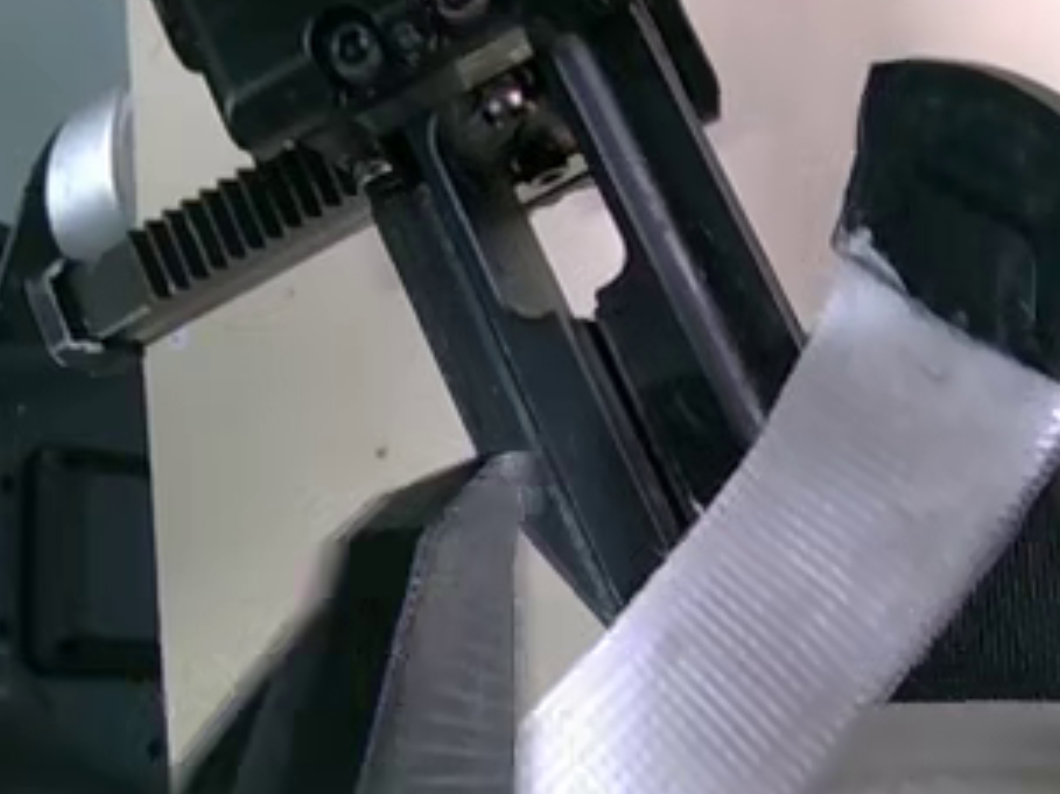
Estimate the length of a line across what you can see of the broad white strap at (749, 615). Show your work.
Physical size ≈ 1.7 cm
Opposite edges: (668, 560), (876, 702)
Apparent size = √((876 - 668)² + (702 - 560)²) = 252 px
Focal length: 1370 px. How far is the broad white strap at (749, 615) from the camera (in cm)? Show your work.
Depth = focal length · physical size / apparent size = 1370 · 1.7 / 252 = 9.2 cm
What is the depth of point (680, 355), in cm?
11.2
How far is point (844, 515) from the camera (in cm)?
9.3
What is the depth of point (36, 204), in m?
0.372
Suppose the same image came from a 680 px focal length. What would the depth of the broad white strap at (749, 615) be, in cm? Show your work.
Depth = focal length · physical size / apparent size = 680 · 1.7 / 252 = 4.6 cm
